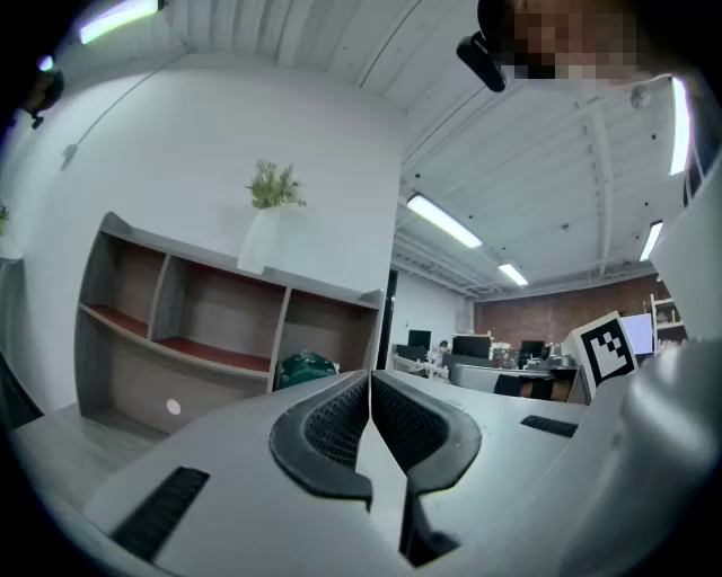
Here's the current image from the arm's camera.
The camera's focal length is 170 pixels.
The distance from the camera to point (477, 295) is 179.7 in.
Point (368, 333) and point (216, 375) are 18.6 in apart.
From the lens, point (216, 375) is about 14.1 in away.
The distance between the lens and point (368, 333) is 19.5 in.
